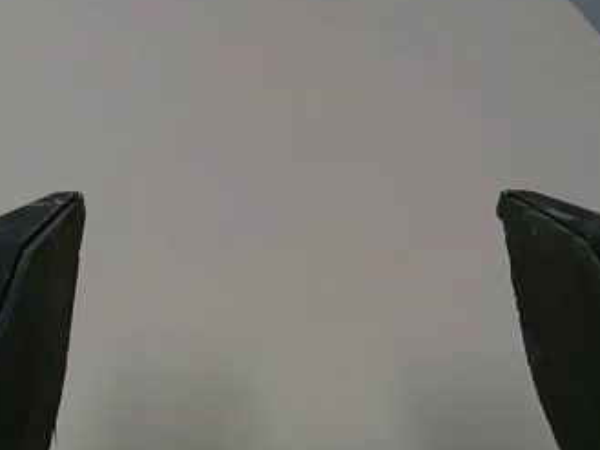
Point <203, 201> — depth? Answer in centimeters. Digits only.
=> 23.9
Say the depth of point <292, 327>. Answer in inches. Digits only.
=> 8.2
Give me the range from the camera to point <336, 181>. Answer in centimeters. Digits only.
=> 25.9
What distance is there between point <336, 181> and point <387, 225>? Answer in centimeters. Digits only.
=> 2.5
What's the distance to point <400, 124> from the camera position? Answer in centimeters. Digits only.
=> 29.2
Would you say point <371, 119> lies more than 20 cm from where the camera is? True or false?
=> True.
